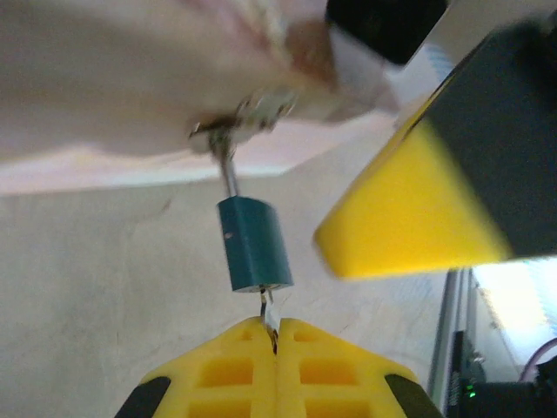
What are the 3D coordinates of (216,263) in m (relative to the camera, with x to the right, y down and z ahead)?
(-0.027, 0.026, 0.164)

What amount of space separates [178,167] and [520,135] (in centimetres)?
11.5

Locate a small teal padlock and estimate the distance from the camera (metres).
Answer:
(254,244), 0.087 metres

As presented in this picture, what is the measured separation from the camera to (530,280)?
0.557 metres

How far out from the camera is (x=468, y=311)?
488 mm

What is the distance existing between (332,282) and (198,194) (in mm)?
118

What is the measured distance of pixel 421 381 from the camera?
0.295 metres

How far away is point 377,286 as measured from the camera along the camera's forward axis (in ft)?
0.948

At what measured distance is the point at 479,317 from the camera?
520mm

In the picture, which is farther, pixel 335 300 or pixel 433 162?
pixel 335 300

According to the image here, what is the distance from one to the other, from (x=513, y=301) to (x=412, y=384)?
66.0cm

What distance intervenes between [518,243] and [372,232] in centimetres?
2.9

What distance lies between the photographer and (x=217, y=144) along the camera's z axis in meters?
0.097

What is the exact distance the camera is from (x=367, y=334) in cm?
25.0

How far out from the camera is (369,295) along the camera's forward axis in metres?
0.273

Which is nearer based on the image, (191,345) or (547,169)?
(547,169)

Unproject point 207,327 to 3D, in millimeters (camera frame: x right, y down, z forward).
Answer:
(-29, 51, 148)

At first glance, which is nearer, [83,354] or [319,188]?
[83,354]

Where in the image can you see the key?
(270, 315)
